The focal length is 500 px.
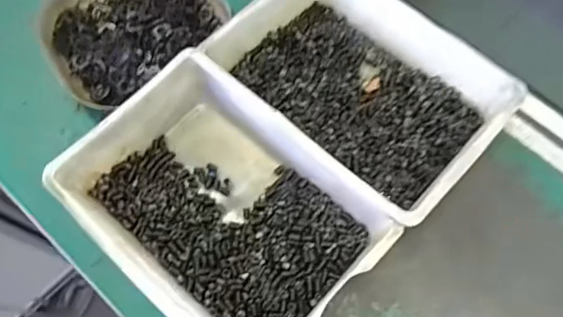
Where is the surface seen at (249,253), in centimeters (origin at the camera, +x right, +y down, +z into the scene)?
(-2.1, 6.6, 34.9)

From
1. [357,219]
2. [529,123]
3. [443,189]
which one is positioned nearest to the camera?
[443,189]

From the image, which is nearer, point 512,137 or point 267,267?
point 267,267

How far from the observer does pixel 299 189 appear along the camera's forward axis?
37.0cm

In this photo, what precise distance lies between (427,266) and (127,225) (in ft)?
0.713

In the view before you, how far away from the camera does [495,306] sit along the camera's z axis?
0.342m

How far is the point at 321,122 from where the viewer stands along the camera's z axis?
381 millimetres

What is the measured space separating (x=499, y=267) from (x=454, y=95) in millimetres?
135

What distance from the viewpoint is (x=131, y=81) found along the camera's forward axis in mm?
413

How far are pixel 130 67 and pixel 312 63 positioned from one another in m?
0.147

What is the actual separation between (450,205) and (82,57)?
1.031ft

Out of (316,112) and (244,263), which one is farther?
(316,112)

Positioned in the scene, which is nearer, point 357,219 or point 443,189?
point 443,189

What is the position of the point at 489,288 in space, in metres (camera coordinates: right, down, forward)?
(0.150, 0.093, 0.346)

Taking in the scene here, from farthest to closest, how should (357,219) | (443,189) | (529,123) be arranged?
1. (529,123)
2. (357,219)
3. (443,189)

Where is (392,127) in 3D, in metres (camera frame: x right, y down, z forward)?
(0.087, -0.024, 0.380)

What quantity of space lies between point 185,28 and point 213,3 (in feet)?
0.120

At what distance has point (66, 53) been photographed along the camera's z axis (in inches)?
16.66

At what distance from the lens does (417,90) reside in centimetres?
39.5

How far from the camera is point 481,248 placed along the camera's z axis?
0.353 metres

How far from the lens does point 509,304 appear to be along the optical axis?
34.2 cm

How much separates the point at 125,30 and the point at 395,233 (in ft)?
0.923

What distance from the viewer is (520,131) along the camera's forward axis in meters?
0.391
